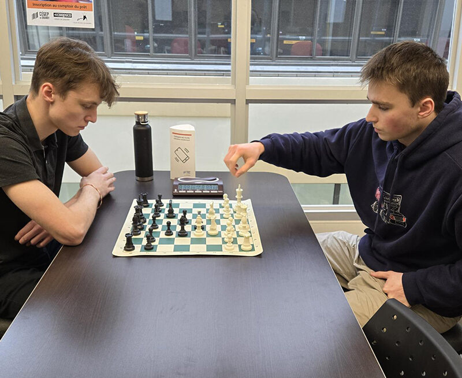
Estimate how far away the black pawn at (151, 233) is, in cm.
131.0
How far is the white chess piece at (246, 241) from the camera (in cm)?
125.4
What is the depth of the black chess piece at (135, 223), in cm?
133.9
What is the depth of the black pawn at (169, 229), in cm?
132.2
